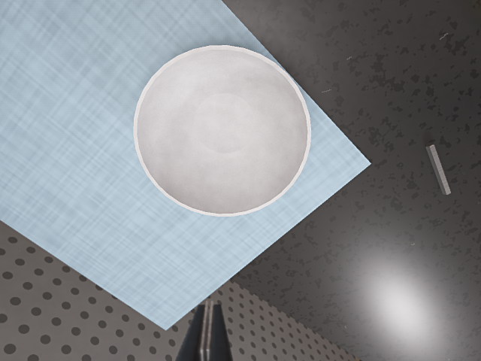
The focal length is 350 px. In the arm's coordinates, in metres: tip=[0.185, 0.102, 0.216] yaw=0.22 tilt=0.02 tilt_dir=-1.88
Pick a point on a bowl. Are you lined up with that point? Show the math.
Bowl: at (222, 131)
Going straight down, the gripper lands at: (229, 125)
Offset right in the image ≈ -0.007 m
Offset up in the image ≈ -0.006 m
Image right, in the arm's axes = (cos(yaw), sin(yaw)) = (cos(0.22), sin(0.22)) = (0.976, 0.218)
Image up, in the arm's axes = (-sin(yaw), cos(yaw)) = (-0.218, 0.976)
Move = offset right * image right + offset up * image up = -0.007 * (0.976, 0.218) + (-0.006) * (-0.218, 0.976) = (-0.006, -0.007) m
New position = tip + move = (0.185, 0.102) + (-0.006, -0.007) = (0.179, 0.095) m
Distance to move = sqrt((-0.006)^2 + (-0.007)^2) = 0.009 m
Lined up (within 0.02 m)? 0.009 < 0.02, so yes
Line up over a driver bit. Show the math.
Driver bit: at (438, 168)
Going straight down, the gripper lands at: (229, 125)
Offset right in the image ≈ 0.213 m
Offset up in the image ≈ -0.045 m
Image right, in the arm's axes = (cos(yaw), sin(yaw)) = (cos(0.22), sin(0.22)) = (0.976, 0.218)
Image up, in the arm's axes = (-sin(yaw), cos(yaw)) = (-0.218, 0.976)
Move = offset right * image right + offset up * image up = 0.213 * (0.976, 0.218) + (-0.045) * (-0.218, 0.976) = (0.218, 0.003) m
New position = tip + move = (0.185, 0.102) + (0.218, 0.003) = (0.403, 0.105) m
Distance to move = sqrt(0.218^2 + 0.003^2) = 0.218 m
Lined up before the move (within 0.02 m)? 0.218 >= 0.02, so no
